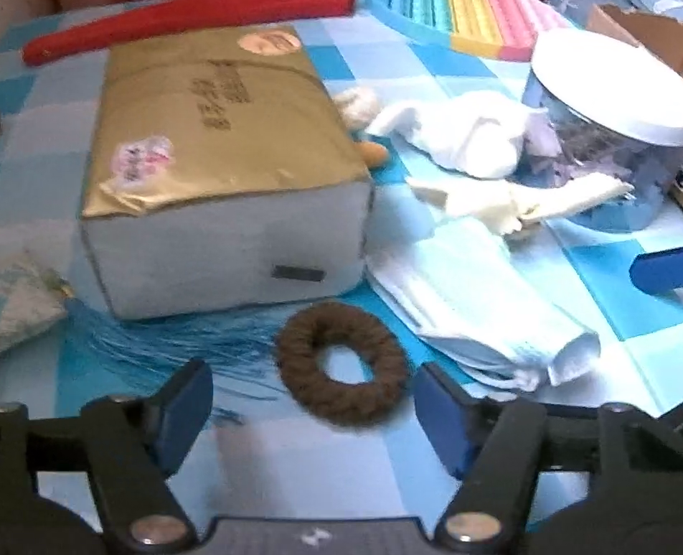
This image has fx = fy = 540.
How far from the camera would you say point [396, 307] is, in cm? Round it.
20
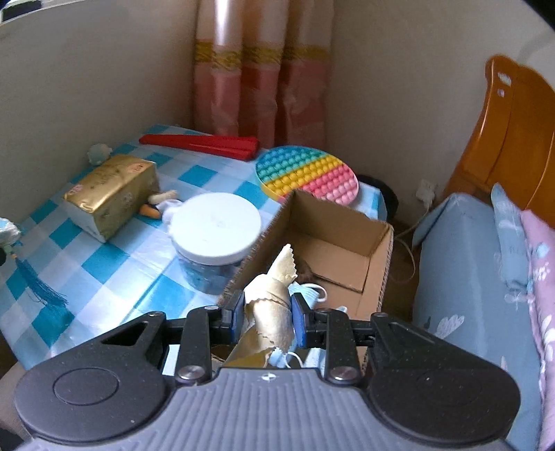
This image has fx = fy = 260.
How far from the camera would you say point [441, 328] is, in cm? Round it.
55
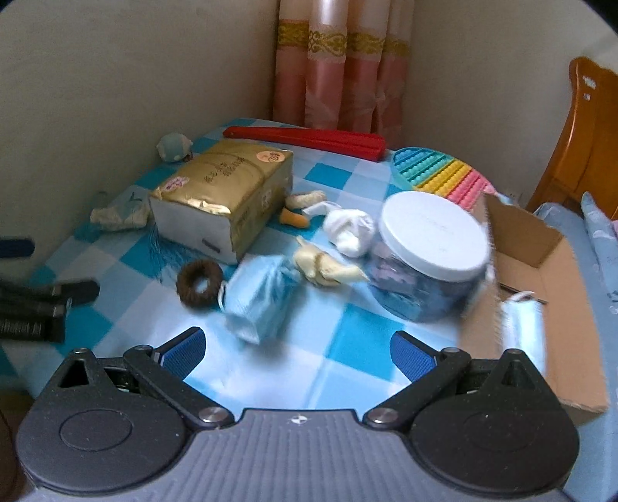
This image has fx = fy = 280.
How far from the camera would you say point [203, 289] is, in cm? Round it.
24
